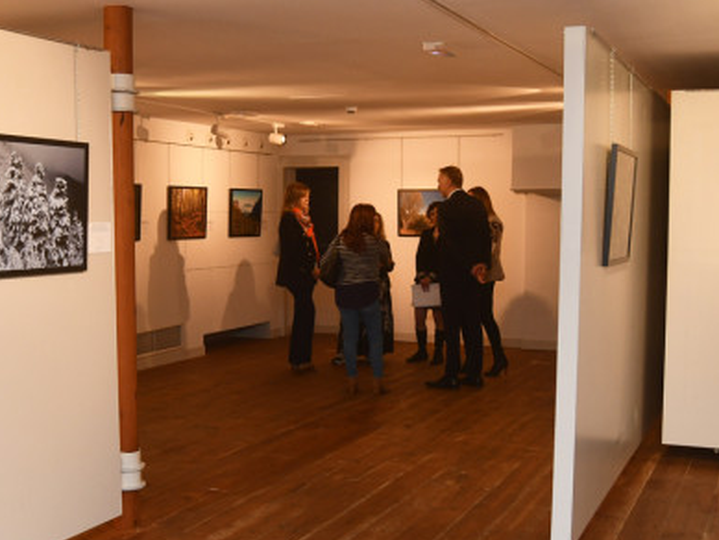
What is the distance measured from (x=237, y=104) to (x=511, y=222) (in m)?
4.28

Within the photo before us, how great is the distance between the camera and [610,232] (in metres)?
5.81

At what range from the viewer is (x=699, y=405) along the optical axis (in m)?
7.47

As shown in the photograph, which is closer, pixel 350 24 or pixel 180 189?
pixel 350 24

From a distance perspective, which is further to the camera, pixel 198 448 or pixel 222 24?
pixel 198 448

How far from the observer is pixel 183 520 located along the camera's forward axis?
571cm

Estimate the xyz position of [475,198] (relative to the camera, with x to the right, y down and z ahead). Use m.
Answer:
(1.10, -0.68, 10.10)

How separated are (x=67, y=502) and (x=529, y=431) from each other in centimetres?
417

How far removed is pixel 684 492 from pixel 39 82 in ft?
15.0

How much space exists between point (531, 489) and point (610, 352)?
3.29 feet

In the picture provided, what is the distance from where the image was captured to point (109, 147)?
533cm

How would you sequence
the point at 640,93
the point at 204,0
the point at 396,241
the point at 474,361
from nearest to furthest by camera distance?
the point at 204,0
the point at 640,93
the point at 474,361
the point at 396,241

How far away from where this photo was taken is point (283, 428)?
26.9 feet

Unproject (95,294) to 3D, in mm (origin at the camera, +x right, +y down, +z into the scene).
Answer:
(-1360, 127, 5265)

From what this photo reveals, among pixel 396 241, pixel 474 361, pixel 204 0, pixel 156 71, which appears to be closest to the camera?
pixel 204 0

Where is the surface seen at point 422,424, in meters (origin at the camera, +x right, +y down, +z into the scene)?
(0.50, 1.24, 8.40)

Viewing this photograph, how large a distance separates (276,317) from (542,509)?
873cm

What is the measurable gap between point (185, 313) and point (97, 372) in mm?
6976

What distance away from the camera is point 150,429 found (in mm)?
8053

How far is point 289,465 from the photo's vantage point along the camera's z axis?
6990 mm

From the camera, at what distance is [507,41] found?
7.02 meters

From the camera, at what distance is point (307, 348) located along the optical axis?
11.2 metres

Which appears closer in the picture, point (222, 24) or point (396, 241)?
point (222, 24)
